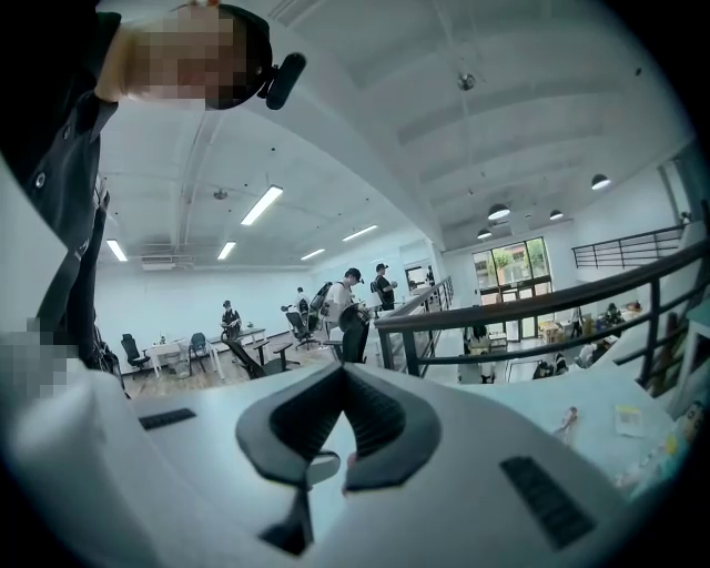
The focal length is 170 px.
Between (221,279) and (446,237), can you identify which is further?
(446,237)

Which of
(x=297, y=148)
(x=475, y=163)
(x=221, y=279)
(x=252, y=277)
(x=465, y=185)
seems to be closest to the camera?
(x=297, y=148)

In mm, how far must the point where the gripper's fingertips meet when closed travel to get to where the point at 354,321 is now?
1125

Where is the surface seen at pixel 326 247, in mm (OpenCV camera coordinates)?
(-818, -1389, 6351)

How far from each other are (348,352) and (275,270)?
5.544 meters

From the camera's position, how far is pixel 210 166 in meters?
1.951

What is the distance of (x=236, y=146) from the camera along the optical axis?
72.25 inches

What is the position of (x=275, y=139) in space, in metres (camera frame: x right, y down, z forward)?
(-1.100, -2.211, 1.974)

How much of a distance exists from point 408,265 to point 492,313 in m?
5.364

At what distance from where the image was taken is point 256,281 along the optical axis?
554.7 centimetres

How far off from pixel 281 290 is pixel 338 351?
483.6 cm

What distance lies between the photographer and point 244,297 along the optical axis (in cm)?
516.9

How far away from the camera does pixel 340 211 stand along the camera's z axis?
482.8 centimetres

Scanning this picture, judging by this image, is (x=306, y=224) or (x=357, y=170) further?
(x=306, y=224)

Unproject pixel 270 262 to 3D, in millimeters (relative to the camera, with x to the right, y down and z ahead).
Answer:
(-2768, -771, 5650)

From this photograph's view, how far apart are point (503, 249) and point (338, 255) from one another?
6.284 meters

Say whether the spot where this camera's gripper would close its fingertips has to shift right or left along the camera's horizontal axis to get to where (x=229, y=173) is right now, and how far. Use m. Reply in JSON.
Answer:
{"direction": "left", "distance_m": 2.093}

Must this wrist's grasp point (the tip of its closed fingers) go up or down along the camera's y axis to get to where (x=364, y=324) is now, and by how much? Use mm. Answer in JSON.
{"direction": "down", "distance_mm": 254}

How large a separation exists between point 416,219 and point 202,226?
16.491 ft

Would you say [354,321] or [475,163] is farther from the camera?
[475,163]

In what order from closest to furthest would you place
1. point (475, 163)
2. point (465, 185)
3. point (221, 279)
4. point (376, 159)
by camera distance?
point (376, 159) < point (475, 163) < point (465, 185) < point (221, 279)

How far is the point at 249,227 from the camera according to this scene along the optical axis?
4350mm

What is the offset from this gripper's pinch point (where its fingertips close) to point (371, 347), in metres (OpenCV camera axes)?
(0.436, 1.131, 2.879)

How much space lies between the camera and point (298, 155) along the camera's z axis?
245.5 cm

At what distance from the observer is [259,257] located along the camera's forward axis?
5.426 metres

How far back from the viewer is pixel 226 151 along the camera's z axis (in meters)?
1.830

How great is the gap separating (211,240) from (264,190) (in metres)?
2.745
